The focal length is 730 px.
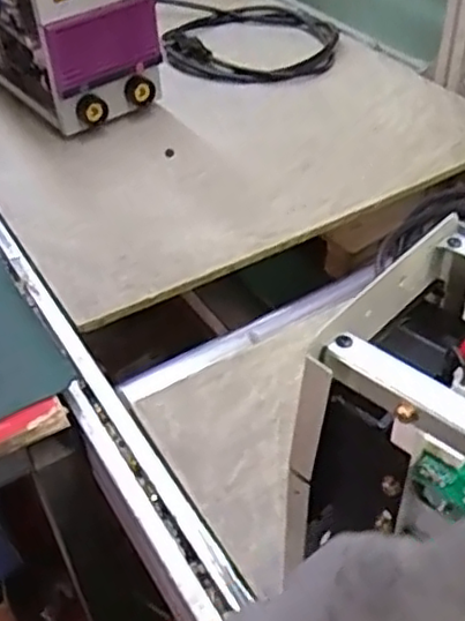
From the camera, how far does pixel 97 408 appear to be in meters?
0.626

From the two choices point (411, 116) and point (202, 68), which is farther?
point (202, 68)

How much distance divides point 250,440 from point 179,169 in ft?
1.412

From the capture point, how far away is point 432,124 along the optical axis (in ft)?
3.075

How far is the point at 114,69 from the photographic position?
914mm

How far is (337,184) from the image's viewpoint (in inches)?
33.36

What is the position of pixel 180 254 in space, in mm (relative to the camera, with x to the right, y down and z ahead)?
(-55, -58, 761)

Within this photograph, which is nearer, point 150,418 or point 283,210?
point 150,418

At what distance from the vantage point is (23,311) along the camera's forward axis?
2.267 feet

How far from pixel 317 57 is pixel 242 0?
28.5cm

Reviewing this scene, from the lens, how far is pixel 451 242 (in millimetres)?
387

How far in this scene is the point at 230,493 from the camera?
21.70 inches

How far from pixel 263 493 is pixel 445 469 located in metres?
0.244

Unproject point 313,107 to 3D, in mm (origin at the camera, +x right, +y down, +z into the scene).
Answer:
(107, -268, 981)

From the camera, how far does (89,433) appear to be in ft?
1.987

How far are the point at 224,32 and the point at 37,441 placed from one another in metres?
0.818

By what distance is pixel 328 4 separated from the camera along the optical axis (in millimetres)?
1343

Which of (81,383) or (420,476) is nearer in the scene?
(420,476)

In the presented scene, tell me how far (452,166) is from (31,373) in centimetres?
53.8

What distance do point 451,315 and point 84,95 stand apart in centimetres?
63.8

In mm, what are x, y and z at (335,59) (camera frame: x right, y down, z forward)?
(148, -363, 1074)

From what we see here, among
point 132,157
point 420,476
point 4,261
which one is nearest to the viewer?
point 420,476

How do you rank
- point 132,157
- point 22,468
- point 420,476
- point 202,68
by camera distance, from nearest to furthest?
point 420,476 → point 22,468 → point 132,157 → point 202,68
